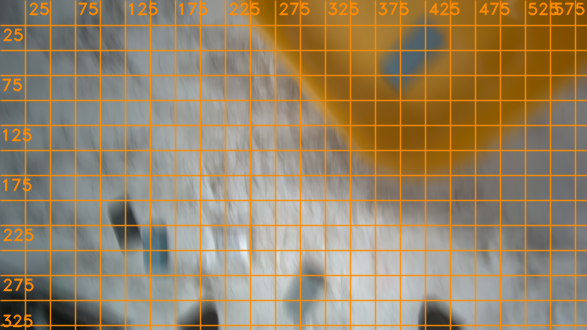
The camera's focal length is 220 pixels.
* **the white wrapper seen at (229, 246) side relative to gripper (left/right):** Left.
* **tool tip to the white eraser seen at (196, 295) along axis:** 0.102 m.
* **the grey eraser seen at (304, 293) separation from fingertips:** 0.118 m.
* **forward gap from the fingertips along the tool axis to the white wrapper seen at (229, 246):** 0.113 m.
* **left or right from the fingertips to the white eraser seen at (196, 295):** Left.
